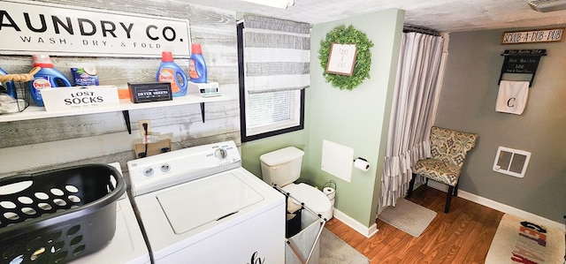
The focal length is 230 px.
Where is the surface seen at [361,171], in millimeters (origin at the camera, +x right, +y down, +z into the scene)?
(721, 366, 2150)

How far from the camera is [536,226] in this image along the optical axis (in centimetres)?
237

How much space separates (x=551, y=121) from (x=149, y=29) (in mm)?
3492

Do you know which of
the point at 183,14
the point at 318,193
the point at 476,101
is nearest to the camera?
the point at 183,14

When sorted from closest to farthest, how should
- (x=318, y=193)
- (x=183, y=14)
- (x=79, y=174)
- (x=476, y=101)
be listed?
(x=79, y=174), (x=183, y=14), (x=318, y=193), (x=476, y=101)

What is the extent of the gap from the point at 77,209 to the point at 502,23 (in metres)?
3.18

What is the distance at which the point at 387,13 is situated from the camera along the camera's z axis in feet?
5.52

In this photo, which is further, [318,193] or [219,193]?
[318,193]

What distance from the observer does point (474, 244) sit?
2.17m

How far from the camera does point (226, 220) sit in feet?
3.59

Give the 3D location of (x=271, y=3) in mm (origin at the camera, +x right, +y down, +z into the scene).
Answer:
(-63, -735, 1329)

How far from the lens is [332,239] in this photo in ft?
7.18

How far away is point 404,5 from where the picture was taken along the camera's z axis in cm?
154

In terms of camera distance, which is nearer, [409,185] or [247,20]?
[247,20]

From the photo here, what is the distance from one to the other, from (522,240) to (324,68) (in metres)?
2.48

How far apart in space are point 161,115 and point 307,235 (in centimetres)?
125

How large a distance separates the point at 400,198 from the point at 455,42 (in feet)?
6.28

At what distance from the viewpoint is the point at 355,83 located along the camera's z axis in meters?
1.96

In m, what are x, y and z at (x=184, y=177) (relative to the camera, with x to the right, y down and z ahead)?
(-0.60, 0.28, 1.43)

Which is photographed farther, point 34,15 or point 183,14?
point 183,14

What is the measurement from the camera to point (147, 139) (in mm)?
1495

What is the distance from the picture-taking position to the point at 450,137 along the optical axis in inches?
108

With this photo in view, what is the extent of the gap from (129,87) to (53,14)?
1.58ft
